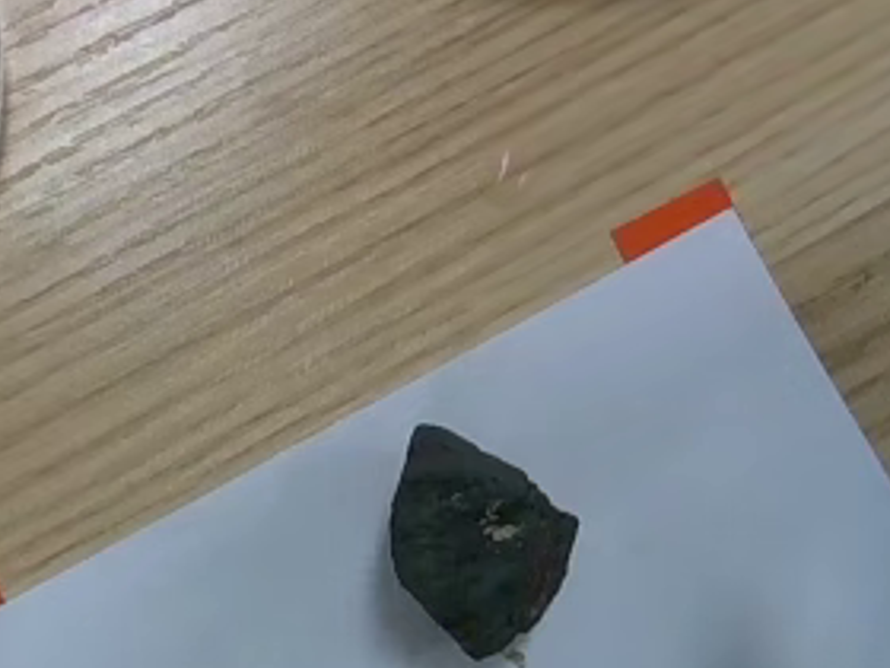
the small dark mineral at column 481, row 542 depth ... 6.0 inches.
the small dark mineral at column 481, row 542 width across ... 0.9 inches.
